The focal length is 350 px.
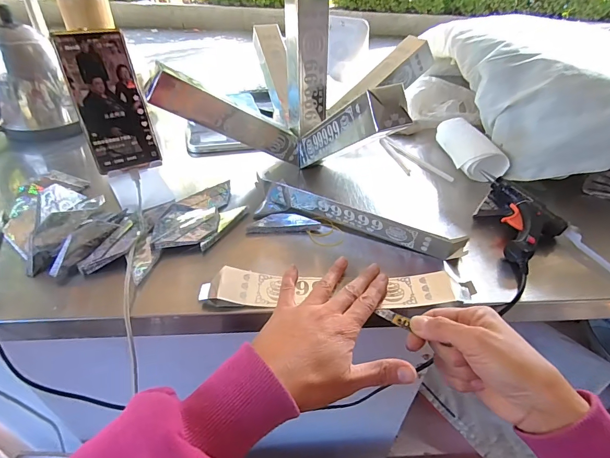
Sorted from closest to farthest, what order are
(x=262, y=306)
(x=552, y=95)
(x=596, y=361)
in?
(x=262, y=306), (x=552, y=95), (x=596, y=361)

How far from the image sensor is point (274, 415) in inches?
9.31

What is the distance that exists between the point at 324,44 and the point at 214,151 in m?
0.23

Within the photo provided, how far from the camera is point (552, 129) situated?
0.48 metres

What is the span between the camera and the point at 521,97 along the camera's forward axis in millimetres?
507

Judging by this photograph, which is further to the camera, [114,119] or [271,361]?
[114,119]

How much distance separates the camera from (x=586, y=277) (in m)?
0.41

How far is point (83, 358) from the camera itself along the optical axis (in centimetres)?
52.3

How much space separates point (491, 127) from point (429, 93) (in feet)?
0.59

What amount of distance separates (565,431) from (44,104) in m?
0.75

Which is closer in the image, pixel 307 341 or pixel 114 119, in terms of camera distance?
pixel 307 341

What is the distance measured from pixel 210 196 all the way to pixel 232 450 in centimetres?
30.5

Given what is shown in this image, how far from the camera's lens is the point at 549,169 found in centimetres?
49.7

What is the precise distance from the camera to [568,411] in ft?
0.78

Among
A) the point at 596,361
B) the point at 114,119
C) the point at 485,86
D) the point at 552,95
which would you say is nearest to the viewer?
the point at 114,119

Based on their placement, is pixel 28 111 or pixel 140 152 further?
pixel 28 111

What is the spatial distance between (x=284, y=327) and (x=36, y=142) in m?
0.57

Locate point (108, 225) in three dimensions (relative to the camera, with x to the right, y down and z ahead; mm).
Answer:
(-213, -3, 390)

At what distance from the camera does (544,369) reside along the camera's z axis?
0.825ft

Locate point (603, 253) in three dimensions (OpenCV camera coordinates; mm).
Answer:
(489, 40, 567)

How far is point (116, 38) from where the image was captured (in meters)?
0.41

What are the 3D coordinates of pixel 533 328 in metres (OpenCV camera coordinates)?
(0.637, 0.278, 0.972)

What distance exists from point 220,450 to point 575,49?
0.92 m
